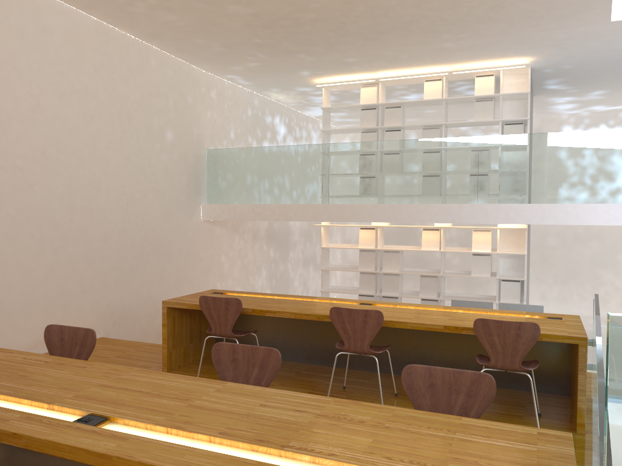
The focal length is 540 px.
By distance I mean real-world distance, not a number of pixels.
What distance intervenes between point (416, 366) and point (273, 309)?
1.98 meters

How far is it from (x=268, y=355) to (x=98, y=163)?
3945 mm

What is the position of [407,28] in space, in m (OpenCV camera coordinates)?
(1.04, -2.20, 5.78)

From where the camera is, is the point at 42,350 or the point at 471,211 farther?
the point at 471,211

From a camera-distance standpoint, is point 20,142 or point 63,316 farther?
point 63,316

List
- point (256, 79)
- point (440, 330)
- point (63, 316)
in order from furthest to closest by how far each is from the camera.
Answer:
point (256, 79), point (63, 316), point (440, 330)

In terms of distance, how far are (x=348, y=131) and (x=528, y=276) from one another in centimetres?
340

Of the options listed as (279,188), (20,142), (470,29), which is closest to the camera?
(20,142)

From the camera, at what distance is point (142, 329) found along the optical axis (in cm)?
639

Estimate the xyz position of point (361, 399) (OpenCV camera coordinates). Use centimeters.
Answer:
(36, 121, 390)

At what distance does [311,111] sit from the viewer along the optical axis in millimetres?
10356

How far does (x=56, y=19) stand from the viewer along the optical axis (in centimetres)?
517

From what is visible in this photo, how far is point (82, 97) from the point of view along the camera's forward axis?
548cm

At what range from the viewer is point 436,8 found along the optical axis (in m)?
5.30

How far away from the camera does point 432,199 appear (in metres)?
6.31

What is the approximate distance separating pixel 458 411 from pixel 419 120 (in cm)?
972

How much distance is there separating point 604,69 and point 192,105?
18.2 feet

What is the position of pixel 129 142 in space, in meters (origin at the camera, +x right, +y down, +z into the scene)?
(-2.06, -1.03, 6.12)

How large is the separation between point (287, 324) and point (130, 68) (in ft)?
11.4

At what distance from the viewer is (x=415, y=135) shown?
11598 millimetres

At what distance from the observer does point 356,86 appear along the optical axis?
26.1ft

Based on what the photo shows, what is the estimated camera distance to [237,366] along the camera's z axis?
2.67m

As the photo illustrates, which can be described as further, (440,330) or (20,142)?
(20,142)
